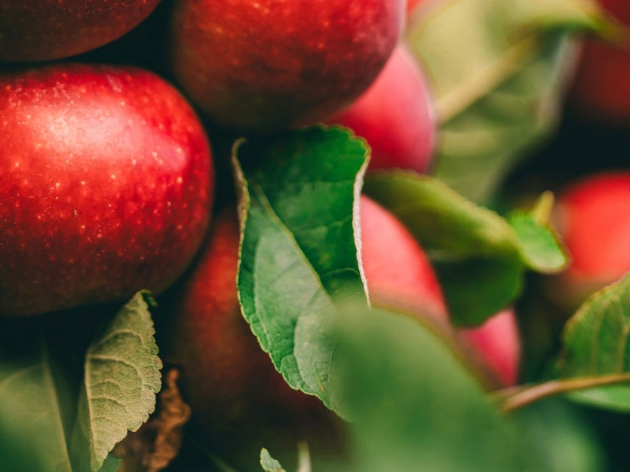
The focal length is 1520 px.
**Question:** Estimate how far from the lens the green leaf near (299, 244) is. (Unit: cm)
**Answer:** 36.2

